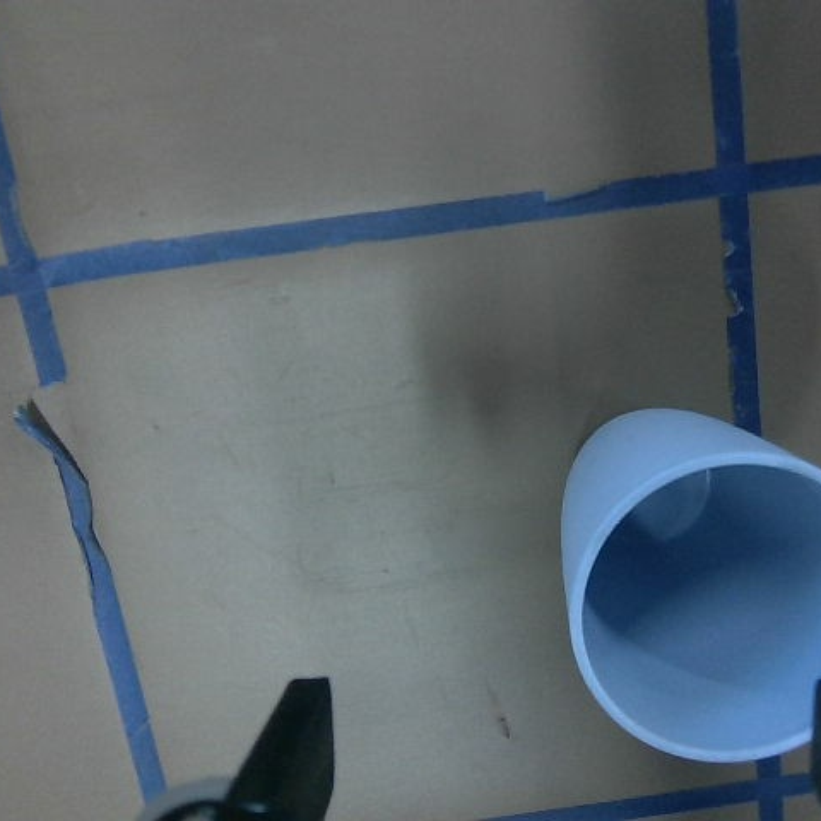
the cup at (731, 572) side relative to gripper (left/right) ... right
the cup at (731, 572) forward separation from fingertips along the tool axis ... 10 centimeters
